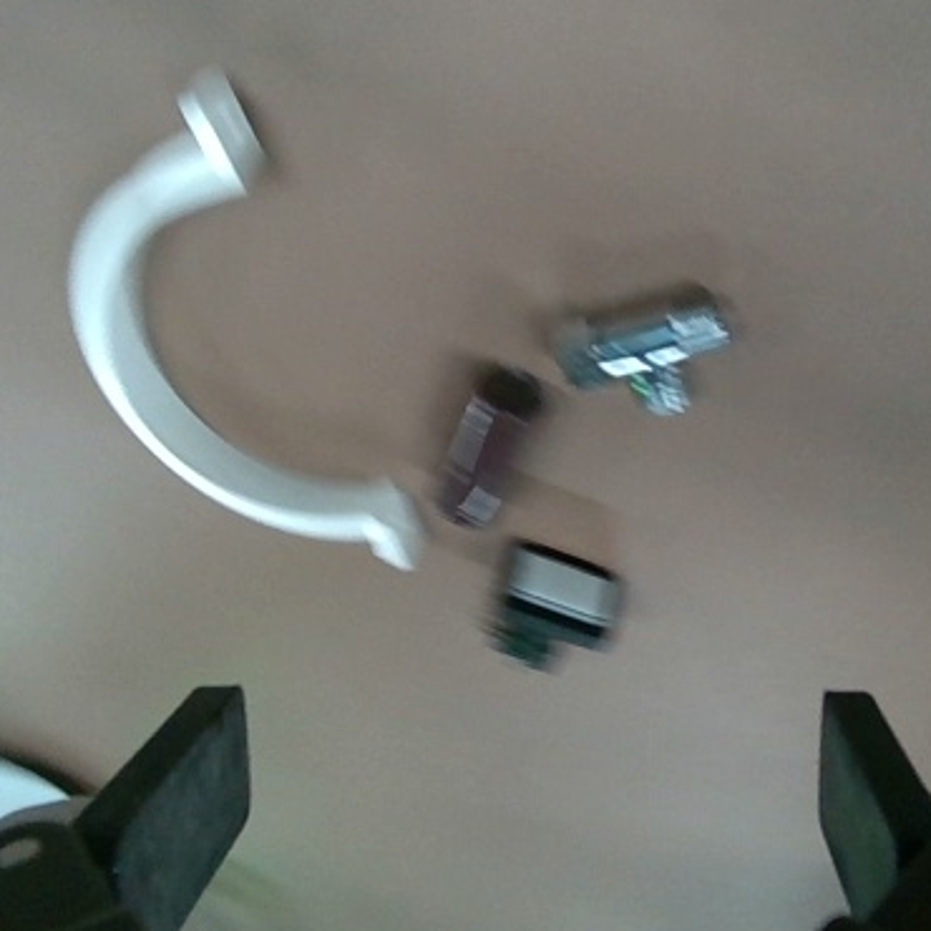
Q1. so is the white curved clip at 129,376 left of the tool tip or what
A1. yes

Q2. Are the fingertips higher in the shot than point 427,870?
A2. yes

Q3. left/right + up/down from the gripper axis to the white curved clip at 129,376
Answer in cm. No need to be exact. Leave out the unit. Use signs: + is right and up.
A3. (-17, 4)

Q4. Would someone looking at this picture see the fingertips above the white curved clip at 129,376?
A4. no

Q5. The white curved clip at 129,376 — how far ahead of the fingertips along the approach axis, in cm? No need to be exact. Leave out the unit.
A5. 21

